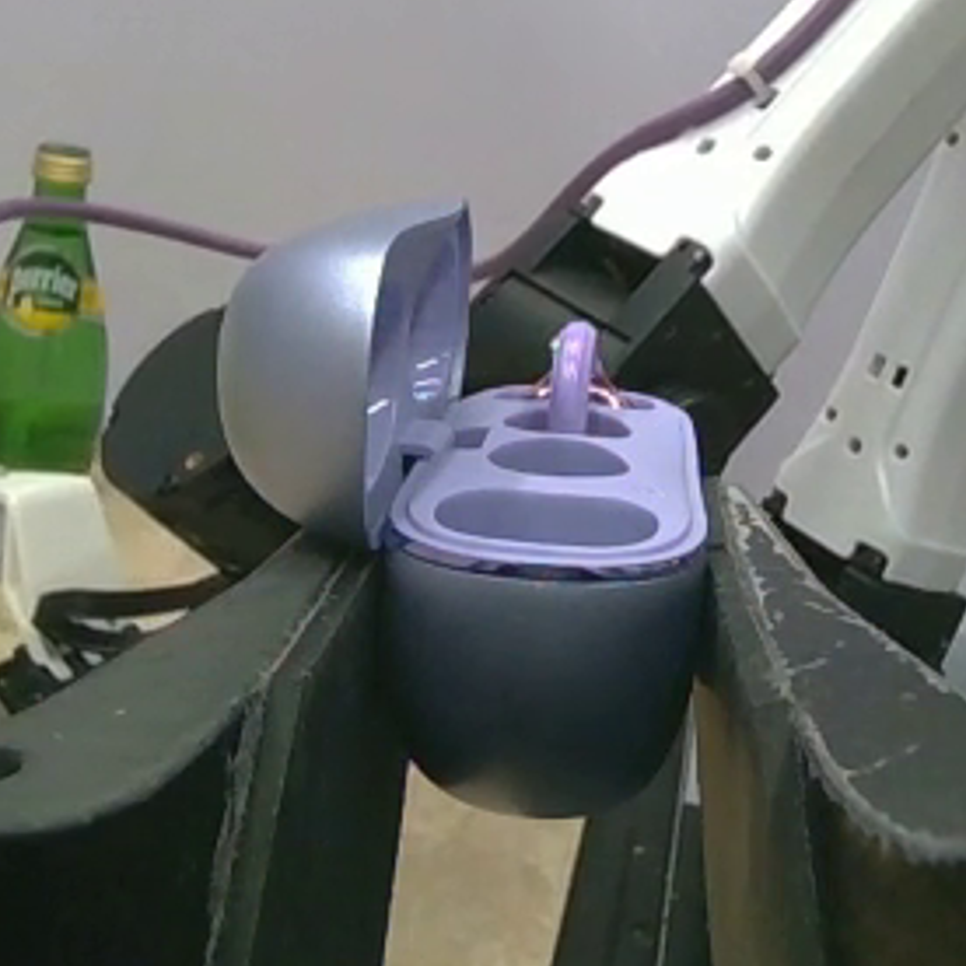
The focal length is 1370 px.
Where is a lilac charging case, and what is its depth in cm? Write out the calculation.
Pixel: (544, 540)
Edges: (334, 225), (658, 769)
Size in the image = √((658 - 334)² + (769 - 225)²) = 633 px
Physical size ≈ 5.3 cm
Depth = focal length × physical size / size in the image = 1370 × 5.3 / 633 = 11.5 cm
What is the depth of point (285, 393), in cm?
10.9
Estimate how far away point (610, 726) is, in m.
0.109
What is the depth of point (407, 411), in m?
0.122
